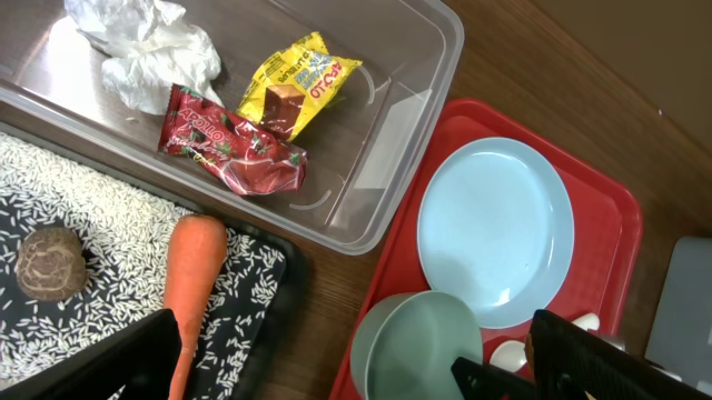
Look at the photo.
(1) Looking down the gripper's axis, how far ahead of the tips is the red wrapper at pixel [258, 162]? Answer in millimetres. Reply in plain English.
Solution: To be level with the red wrapper at pixel [258, 162], the gripper must still advance 177 millimetres.
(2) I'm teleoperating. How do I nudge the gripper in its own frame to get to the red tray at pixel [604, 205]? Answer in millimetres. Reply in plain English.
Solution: The hand-frame displacement from the fingertips to the red tray at pixel [604, 205] is 292 millimetres to the right, 117 millimetres down and 306 millimetres forward.
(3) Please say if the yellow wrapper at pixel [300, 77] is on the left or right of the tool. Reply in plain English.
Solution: For alignment with the yellow wrapper at pixel [300, 77], the direction of travel is left.
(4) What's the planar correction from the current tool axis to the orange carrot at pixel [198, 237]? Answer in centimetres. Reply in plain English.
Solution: The in-plane displacement from the gripper axis to the orange carrot at pixel [198, 237] amounts to 10.7 centimetres to the left and 5.8 centimetres down.
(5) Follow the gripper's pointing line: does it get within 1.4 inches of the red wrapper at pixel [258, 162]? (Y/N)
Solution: N
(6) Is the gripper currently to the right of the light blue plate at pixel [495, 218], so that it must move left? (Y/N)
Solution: N
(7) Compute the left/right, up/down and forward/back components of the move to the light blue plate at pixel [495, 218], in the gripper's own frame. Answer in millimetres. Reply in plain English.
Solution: In the end effector's own frame, reaching the light blue plate at pixel [495, 218] takes a move of 142 millimetres to the right, 106 millimetres down and 253 millimetres forward.
